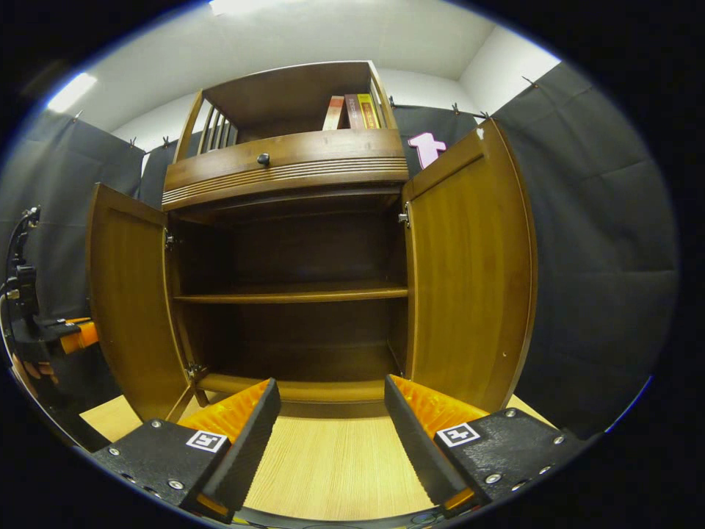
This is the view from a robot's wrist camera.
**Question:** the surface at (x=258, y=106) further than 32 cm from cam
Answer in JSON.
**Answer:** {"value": true}

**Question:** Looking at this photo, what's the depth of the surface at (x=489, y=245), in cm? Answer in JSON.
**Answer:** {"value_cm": 21.7}

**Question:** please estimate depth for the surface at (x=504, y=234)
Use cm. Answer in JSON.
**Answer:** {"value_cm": 18.9}

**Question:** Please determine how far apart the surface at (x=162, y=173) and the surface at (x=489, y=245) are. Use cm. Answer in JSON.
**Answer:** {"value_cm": 157.6}

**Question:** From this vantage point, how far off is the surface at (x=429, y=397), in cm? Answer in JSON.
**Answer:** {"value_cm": 11.2}

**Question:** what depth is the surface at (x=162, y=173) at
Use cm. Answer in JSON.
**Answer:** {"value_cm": 95.7}

